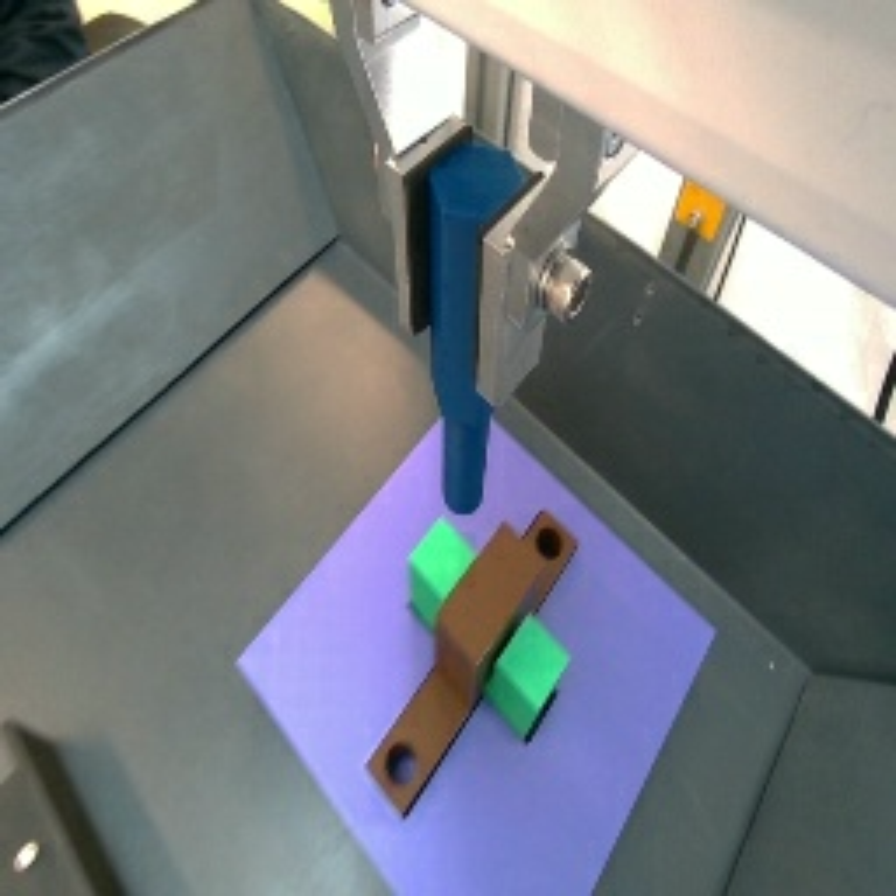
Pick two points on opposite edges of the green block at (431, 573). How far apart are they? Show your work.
True size ≈ 4.8 cm
Edge pixels: (414, 603), (456, 534)
Size in pixels = √((456 − 414)² + (603 − 534)²) = 81 px
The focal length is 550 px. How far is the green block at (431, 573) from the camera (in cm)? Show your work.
Distance = focal length × true size ÷ size in pixels = 550 × 4.8 ÷ 81 = 32.6 cm
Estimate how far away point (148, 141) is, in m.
0.51
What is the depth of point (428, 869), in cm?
31.1
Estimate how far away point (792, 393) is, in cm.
35.5
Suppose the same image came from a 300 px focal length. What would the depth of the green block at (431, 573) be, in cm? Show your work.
Distance = focal length × true size ÷ size in pixels = 300 × 4.8 ÷ 81 = 17.8 cm
